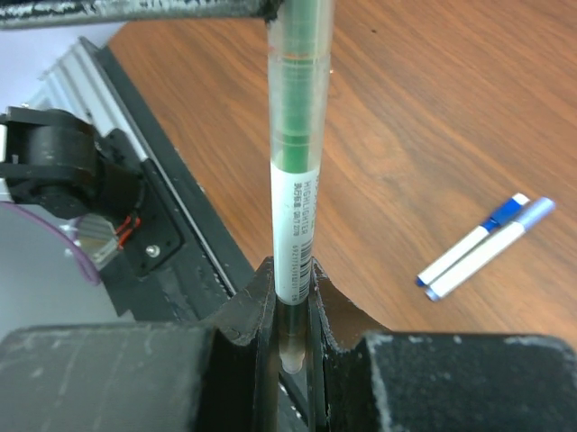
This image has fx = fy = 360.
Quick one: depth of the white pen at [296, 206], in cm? The camera is 7.8 cm from the white pen at [296, 206].
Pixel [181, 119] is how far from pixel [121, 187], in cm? Roughly 11.8 cm in a straight line.
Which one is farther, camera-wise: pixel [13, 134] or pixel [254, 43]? Pixel [254, 43], by depth.
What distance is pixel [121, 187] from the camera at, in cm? The camera is 38.1 cm from pixel [121, 187].
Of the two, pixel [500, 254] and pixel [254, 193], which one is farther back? Pixel [254, 193] lies farther out.
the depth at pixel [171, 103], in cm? Somewhere near 45.2 cm.
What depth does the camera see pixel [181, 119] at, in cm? 44.1 cm from the camera.
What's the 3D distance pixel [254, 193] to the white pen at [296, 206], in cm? 30.9 cm or so.
